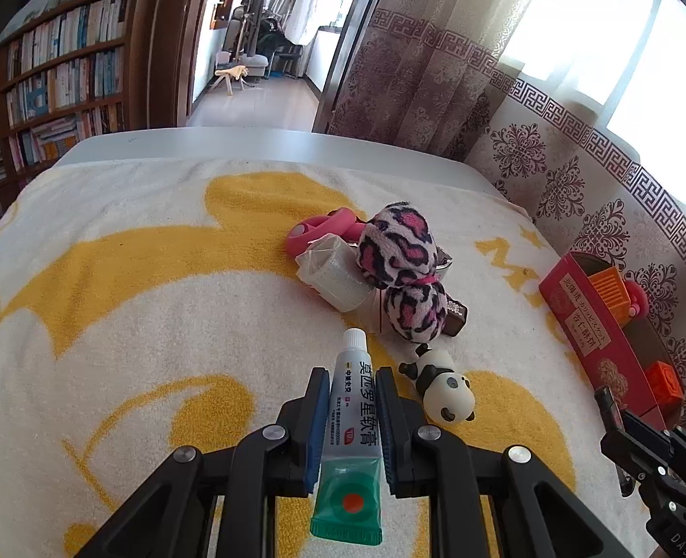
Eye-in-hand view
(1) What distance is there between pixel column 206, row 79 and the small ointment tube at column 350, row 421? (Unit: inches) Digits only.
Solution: 138.2
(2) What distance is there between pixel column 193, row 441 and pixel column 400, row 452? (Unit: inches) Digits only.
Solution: 4.3
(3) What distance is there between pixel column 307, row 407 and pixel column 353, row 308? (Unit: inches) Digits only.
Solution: 4.1
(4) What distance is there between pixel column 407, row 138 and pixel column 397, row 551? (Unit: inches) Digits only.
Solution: 23.8
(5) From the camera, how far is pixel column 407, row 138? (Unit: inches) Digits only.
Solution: 20.8
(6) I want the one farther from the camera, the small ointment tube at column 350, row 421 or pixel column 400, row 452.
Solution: small ointment tube at column 350, row 421
